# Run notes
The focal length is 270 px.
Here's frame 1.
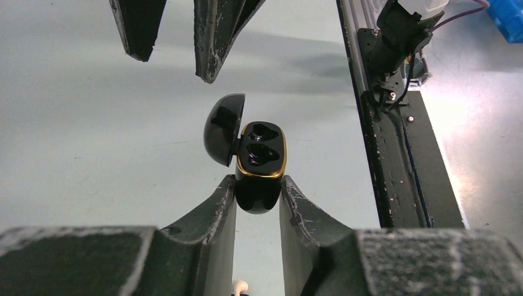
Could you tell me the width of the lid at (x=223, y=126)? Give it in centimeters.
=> 1.5 cm
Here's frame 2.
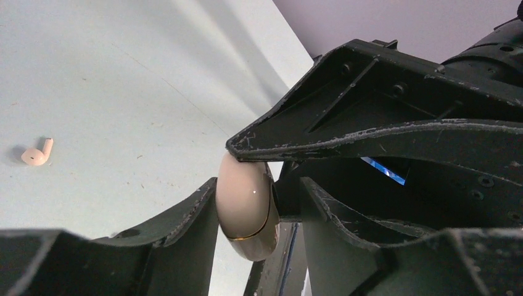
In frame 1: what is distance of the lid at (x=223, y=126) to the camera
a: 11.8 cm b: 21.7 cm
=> a
